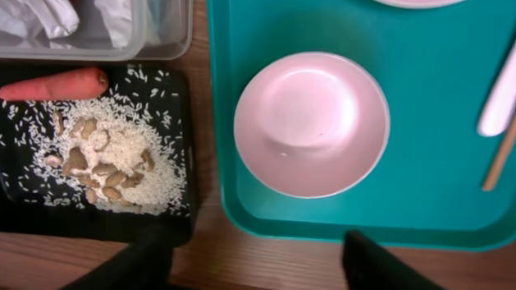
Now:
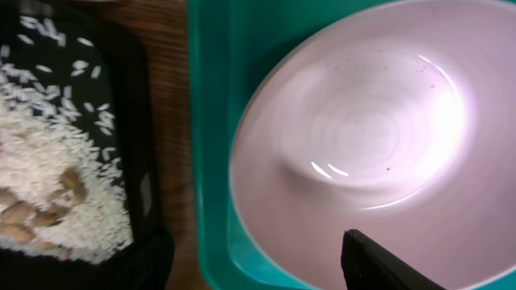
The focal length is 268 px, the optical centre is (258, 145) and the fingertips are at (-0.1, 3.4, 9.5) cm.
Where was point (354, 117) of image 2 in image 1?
[297, 106]
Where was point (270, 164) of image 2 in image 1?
[258, 136]
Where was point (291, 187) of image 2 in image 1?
[272, 148]
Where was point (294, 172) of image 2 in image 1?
[270, 139]
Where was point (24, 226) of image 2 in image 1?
[116, 189]
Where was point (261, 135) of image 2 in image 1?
[250, 118]
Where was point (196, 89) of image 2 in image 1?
[215, 97]
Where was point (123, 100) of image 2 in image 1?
[176, 107]
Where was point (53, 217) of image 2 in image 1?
[136, 179]
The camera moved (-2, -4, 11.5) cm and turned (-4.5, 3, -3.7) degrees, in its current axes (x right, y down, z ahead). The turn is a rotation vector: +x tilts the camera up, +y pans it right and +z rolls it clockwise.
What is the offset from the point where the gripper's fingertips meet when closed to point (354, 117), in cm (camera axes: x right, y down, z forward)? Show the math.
Match in image 1: (297, 106)
Lens distortion: small
Corrected for the turn = (297, 106) rotated by (4.5, -3, 3.7) degrees = (286, 87)
Shift in x = 286 - 354 = -68 px
Pixels from centre = 286 - 258 = 28 px
Depth = (focal length · move right - pixels from centre · move ahead) / shift = (268 · (-2) - 28 · 11.5) / (-68) = (-536 - 322) / (-68) = -858 / (-68) = 12.6 cm
Right of the camera = (x - centre x) · depth / focal length = (354 - 258) · 12.6 / 268 = 4.5 cm
Down from the camera = (y - centre y) · depth / focal length = (117 - 145) · 12.6 / 268 = -1.3 cm
Offset = (right, down, depth) - fingertips = (4.5, -1.3, 12.6) - (-0.1, 3.4, 9.5) = (4.6, -4.7, 3.1) cm
Is that point where the fingertips would close? no
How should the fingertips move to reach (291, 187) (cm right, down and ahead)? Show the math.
Match in image 1: (272, 148)
Lens distortion: small
Corrected for the turn = (272, 148) rotated by (4.5, -3, 3.7) degrees = (258, 127)
Shift in y = 127 - 187 = -60 px
Pixels from centre = 127 - 145 = -18 px
Depth = (focal length · move down - pixels from centre · move ahead) / shift = (268 · (-4) - (-18) · 11.5) / (-60) = (-1072 - (-207)) / (-60) = -865 / (-60) = 14.4 cm
Right of the camera = (x - centre x) · depth / focal length = (291 - 258) · 14.4 / 268 = 1.8 cm
Down from the camera = (y - centre y) · depth / focal length = (187 - 145) · 14.4 / 268 = 2.3 cm
Offset = (right, down, depth) - fingertips = (1.8, 2.3, 14.4) - (-0.1, 3.4, 9.5) = (1.9, -1.1, 4.9) cm
Is that point where the fingertips would close? no
